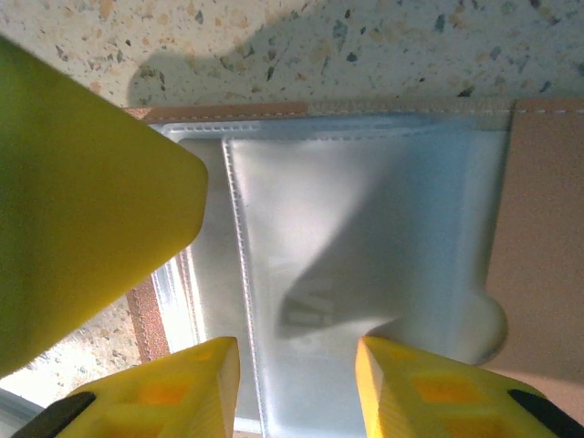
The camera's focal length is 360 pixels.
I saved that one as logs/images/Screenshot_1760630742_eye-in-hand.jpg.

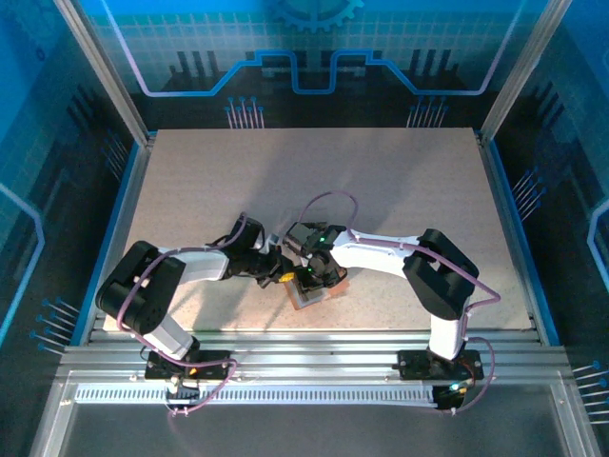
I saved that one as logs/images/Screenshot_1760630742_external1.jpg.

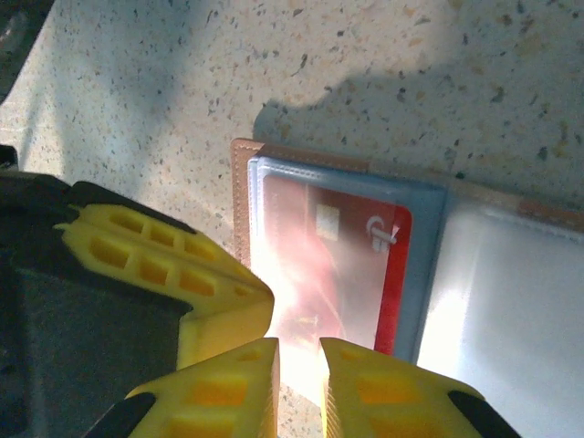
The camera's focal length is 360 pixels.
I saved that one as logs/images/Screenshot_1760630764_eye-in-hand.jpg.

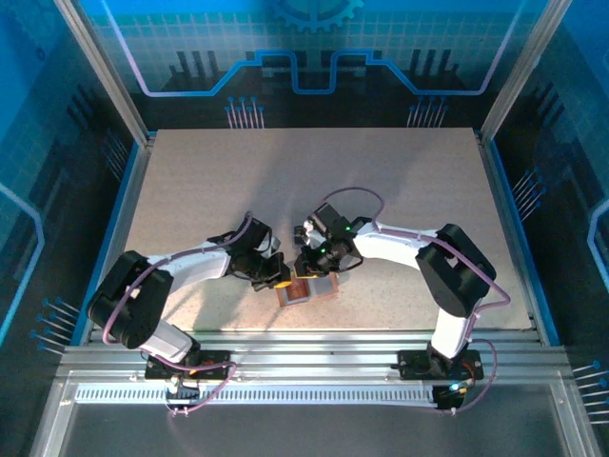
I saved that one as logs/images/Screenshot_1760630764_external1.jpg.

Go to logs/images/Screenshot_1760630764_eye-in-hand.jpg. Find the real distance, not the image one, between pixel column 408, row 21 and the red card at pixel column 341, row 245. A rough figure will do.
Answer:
Around 6 cm.
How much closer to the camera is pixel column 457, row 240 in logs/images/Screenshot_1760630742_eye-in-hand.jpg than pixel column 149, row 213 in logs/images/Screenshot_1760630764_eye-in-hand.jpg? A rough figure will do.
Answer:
4 cm.
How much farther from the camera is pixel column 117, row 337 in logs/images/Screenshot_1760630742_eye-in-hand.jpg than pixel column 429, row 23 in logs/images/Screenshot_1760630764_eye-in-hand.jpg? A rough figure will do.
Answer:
4 cm.
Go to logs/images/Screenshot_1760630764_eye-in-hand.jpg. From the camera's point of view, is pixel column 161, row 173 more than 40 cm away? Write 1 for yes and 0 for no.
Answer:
0
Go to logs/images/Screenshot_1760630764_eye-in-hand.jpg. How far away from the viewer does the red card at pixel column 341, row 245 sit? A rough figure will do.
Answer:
Around 11 cm.
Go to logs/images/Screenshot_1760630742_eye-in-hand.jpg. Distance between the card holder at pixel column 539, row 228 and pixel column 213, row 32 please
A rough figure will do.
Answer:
Around 9 cm.
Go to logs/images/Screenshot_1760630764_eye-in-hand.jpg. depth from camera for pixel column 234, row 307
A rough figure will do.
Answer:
Around 10 cm.
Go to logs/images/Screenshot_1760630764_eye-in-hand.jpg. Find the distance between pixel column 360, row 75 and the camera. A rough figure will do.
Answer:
Around 10 cm.
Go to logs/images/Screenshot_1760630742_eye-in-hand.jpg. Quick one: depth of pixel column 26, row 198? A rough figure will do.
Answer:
Around 3 cm.
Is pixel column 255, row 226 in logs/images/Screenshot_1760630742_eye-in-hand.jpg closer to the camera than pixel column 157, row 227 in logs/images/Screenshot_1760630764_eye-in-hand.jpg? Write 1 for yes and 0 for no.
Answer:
1
